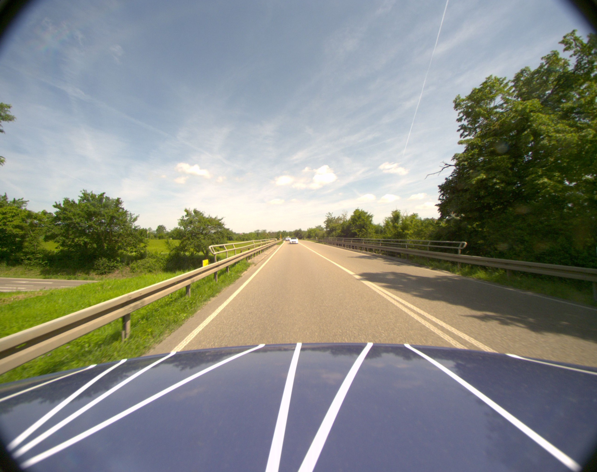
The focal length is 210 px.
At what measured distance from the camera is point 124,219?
32312mm

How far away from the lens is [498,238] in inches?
370

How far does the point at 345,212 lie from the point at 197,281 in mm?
39144

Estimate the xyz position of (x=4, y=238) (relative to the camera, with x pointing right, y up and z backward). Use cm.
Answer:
(-4339, 4, -3077)

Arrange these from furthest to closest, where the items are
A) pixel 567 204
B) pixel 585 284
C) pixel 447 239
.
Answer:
pixel 447 239 → pixel 567 204 → pixel 585 284

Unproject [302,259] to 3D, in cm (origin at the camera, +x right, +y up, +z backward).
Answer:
(17, -152, -1496)

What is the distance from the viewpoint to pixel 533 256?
26.0 ft

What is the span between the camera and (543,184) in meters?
7.53

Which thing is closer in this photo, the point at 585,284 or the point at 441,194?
the point at 585,284

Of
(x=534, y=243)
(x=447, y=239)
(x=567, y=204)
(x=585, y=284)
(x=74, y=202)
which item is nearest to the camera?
(x=585, y=284)

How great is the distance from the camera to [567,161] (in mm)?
8348

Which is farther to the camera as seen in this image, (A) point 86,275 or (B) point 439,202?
(A) point 86,275

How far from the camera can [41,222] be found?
1224 inches

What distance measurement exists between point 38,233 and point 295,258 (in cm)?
4069

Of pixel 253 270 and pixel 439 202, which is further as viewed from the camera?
pixel 439 202

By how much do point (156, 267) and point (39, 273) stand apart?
15182 millimetres

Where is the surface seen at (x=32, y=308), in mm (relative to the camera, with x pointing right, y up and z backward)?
(-7526, -1974, -5911)

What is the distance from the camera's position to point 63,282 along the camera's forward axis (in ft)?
88.2

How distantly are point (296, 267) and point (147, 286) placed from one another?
6.63 metres

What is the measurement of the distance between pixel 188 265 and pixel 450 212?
112ft

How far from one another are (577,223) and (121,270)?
144 feet

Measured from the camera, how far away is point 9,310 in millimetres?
6224

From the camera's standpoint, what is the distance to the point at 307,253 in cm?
2052
